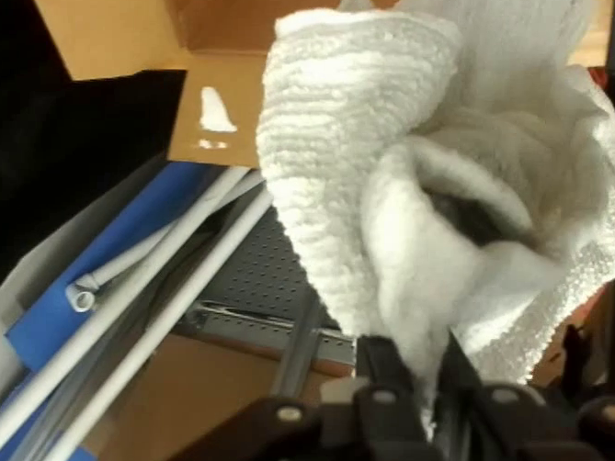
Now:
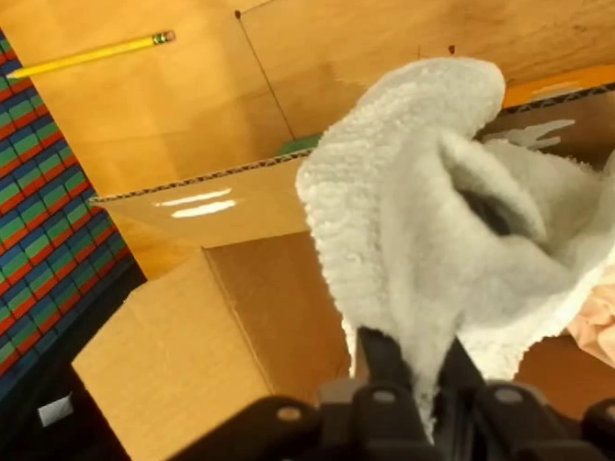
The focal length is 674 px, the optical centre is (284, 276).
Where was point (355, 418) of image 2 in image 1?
on the gripper
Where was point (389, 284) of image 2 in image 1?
moved
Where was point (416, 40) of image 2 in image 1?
out of view
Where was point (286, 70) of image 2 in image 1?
out of view
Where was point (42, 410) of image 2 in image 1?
out of view
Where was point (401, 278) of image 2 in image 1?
moved
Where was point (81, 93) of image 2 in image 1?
out of view
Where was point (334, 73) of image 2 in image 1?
out of view
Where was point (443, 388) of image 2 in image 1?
on the gripper
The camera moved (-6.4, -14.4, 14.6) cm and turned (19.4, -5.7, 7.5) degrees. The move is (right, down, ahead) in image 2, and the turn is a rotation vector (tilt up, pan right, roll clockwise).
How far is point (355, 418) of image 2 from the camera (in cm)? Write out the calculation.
Match in image 1: it moves with the camera, so can't triangulate
Depth ≈ 12.0 cm
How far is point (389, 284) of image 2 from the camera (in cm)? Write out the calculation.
Match in image 1: it moved, so can't triangulate
Depth ≈ 16.5 cm
